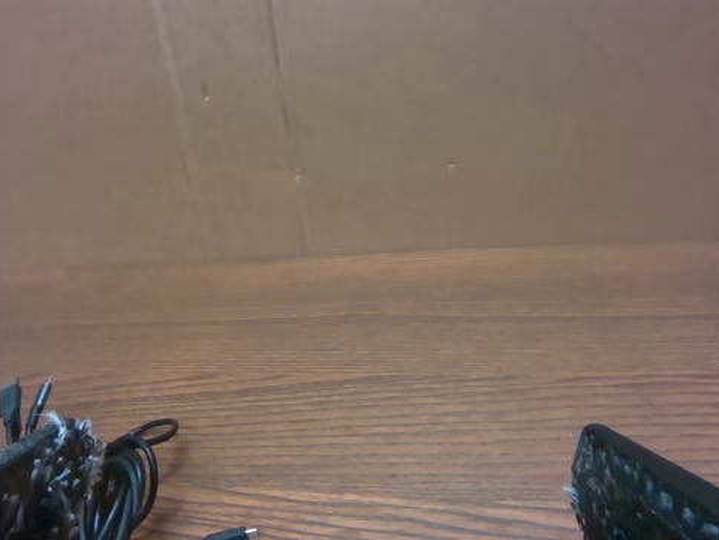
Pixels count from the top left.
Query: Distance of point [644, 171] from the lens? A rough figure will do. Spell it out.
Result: Twenty-two inches
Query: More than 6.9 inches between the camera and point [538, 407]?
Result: Yes
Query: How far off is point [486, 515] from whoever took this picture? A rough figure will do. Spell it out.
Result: Eleven inches
